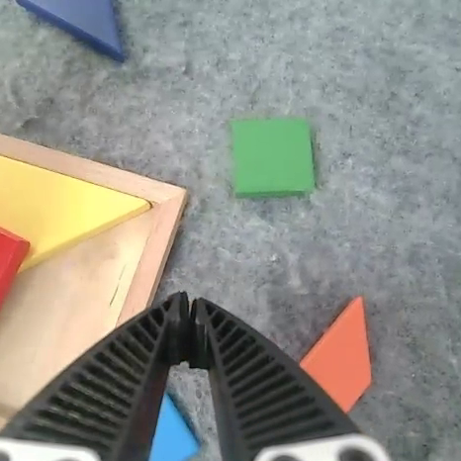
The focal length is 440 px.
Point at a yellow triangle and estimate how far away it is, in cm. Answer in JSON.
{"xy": [49, 208], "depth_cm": 19.8}
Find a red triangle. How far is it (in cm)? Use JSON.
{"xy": [337, 361], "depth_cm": 18.2}
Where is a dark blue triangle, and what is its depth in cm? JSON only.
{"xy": [89, 20], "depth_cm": 22.5}
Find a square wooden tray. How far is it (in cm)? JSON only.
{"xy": [65, 302], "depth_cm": 19.4}
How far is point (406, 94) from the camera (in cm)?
22.2
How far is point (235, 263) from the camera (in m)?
0.200
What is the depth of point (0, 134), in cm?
20.8
